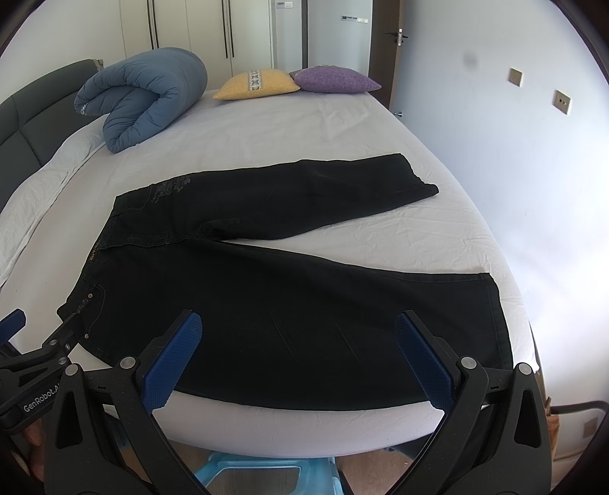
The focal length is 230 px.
### What is the direct line distance between the white bed at 304,126 and the yellow pillow at 257,83?
About 53.6 centimeters.

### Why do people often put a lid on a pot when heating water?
The lid keeps heat in, so the water boils sooner.

### For this image, determine the depth of the point at 346,428.
About 22.3 centimeters.

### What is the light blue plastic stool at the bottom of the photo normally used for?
It is normally used for sitting on.

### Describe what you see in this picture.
A pair of black pants is spread out on a bed with a white sheet, with bedding and cushions further back and black and blue gripper parts in the foreground.

### What is the depth value of the white bed at 304,126?
About 69.5 centimeters.

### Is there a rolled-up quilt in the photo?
Yes, there is one.

### State how much farther from the camera the yellow pillow at 257,83 is than the point at 161,358.
About 85.8 centimeters.

